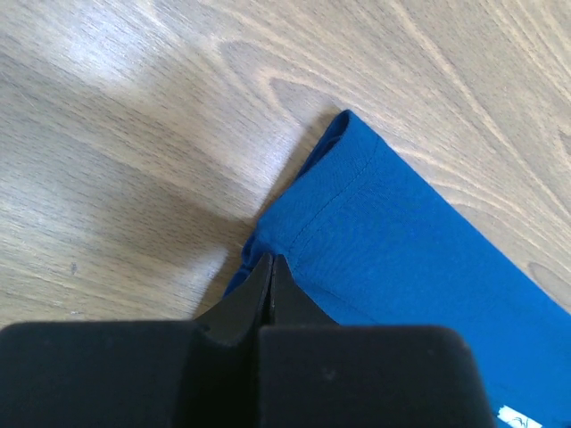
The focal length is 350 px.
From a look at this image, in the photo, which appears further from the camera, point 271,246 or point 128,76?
point 271,246

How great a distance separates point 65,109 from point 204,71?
0.169 ft

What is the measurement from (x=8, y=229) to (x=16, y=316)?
37 mm

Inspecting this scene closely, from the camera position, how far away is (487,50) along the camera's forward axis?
174mm

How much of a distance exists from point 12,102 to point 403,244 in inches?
7.10

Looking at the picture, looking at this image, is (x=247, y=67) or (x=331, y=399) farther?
(x=247, y=67)

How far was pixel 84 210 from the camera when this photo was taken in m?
0.135

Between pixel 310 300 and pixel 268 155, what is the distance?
0.079 m

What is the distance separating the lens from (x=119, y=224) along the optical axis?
14.1cm

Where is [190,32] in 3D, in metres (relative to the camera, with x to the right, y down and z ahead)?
(-0.036, -0.069, 0.129)

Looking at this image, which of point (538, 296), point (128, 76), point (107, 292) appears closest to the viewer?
point (128, 76)

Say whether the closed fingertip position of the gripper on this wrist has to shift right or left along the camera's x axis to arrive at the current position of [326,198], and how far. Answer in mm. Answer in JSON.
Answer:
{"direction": "right", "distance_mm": 25}

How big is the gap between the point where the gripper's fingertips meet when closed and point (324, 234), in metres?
0.034

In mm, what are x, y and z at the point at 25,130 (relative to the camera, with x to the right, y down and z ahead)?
(-92, -31, 121)

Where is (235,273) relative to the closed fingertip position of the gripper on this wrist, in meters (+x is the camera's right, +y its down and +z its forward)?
(-0.019, 0.007, 0.016)

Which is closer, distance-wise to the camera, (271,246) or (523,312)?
(271,246)

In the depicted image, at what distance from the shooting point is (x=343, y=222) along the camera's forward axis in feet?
0.566

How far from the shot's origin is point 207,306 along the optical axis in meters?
0.166

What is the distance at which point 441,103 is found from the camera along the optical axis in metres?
0.174

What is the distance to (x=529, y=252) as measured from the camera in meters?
0.234

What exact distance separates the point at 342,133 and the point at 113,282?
119mm

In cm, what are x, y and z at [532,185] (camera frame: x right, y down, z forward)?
(15.2, -2.1, 21.4)

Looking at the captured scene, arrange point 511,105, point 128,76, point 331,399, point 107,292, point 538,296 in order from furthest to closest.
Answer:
point 538,296
point 511,105
point 107,292
point 128,76
point 331,399

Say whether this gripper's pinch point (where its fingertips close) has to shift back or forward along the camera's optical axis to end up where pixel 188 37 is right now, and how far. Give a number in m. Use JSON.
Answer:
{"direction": "back", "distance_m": 0.020}

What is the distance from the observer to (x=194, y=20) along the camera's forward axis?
0.420 feet

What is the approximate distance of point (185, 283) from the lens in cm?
15.8

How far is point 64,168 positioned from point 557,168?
0.880ft
